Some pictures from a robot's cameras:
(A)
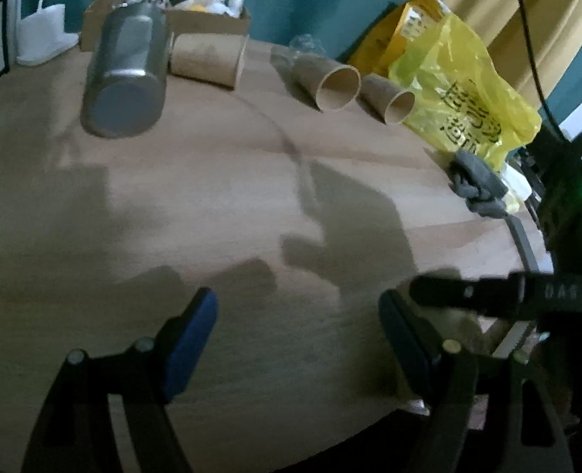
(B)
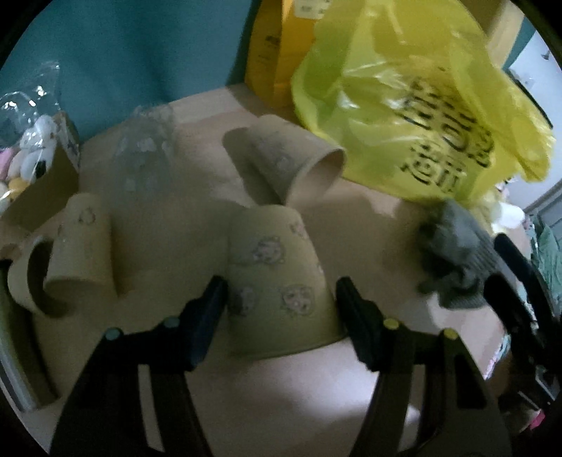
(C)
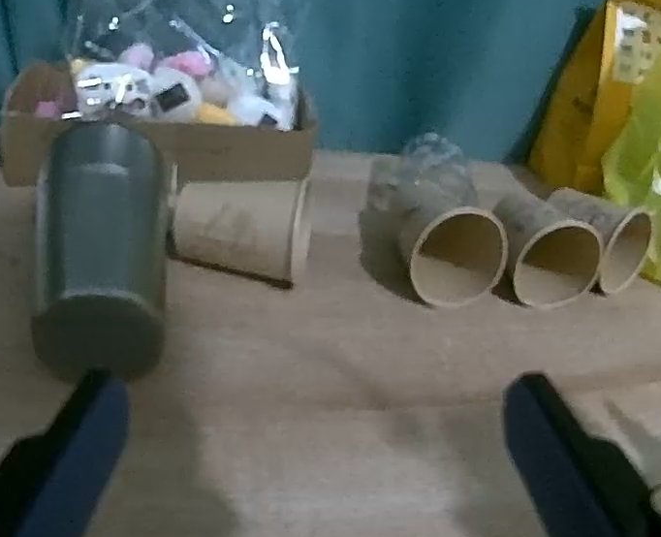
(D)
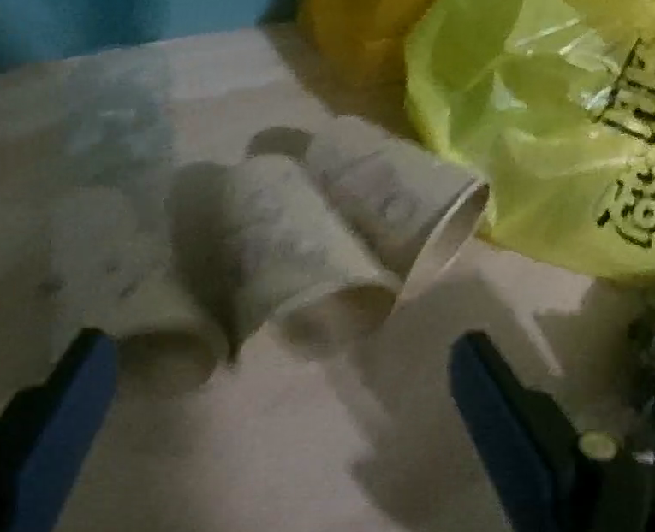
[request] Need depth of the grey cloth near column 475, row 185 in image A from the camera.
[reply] 14.6 inches
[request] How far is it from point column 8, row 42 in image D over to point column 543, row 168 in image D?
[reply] 14.4 inches
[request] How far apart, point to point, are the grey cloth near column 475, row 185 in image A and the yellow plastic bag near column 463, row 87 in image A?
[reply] 8.2 inches
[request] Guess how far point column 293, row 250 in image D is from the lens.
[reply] 8.1 inches
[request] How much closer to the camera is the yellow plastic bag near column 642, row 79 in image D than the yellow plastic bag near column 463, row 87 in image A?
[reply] 4.7 inches
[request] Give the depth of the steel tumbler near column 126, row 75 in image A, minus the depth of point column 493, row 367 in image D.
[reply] 1.2 inches
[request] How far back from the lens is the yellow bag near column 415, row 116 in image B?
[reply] 7.1 inches
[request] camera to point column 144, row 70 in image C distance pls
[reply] 17.2 inches
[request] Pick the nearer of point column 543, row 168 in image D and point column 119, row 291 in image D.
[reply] Point column 119, row 291 in image D
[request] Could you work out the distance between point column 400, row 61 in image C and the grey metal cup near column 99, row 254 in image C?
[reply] 16.6 inches
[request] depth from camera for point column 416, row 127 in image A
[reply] 16.8 inches
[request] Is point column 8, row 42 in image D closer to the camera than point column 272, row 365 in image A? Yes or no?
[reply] No
